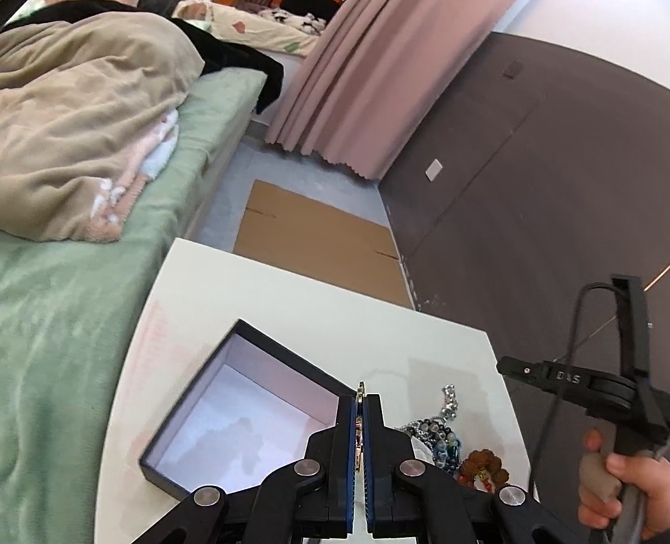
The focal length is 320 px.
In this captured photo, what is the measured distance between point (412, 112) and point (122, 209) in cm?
151.3

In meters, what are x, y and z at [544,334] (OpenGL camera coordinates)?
(0.519, -0.139, -0.664)

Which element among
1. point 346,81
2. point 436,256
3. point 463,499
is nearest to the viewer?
point 463,499

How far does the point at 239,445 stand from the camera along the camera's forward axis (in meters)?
0.195

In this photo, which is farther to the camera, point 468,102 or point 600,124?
point 468,102

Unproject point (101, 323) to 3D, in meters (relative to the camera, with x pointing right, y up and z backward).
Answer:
(-0.193, -0.033, -0.211)

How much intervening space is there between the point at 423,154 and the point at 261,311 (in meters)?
1.453

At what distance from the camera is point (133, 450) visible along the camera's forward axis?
0.512 feet

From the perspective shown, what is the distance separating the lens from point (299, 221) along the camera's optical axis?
1254mm

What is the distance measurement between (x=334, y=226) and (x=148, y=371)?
1.171m

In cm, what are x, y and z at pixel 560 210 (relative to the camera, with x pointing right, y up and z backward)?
(60.9, 19.4, -71.8)

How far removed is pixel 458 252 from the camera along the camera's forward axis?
1068 mm

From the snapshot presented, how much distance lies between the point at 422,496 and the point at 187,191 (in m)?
0.446

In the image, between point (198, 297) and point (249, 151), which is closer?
point (198, 297)

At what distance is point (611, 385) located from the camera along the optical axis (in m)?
0.148

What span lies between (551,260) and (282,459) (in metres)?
0.810

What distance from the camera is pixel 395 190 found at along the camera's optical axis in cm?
164.9

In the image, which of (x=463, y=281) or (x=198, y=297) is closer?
(x=198, y=297)

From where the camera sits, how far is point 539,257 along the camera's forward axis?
749mm

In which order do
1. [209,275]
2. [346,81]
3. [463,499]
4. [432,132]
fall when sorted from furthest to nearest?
1. [432,132]
2. [346,81]
3. [209,275]
4. [463,499]

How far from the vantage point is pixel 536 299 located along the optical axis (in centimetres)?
71.9

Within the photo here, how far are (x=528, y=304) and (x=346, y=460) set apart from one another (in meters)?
0.838

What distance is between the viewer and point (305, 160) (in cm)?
169.5
